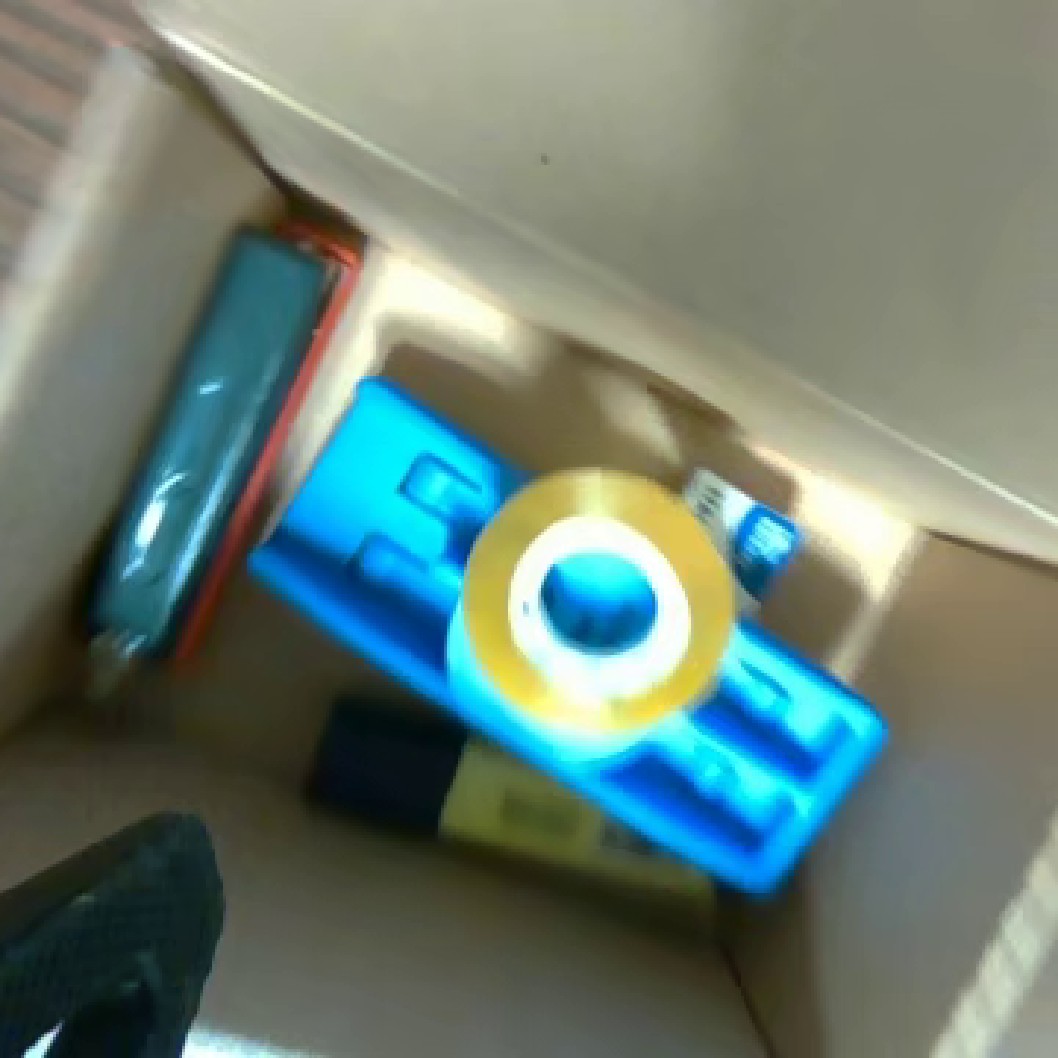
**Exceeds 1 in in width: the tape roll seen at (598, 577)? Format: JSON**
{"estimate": true}

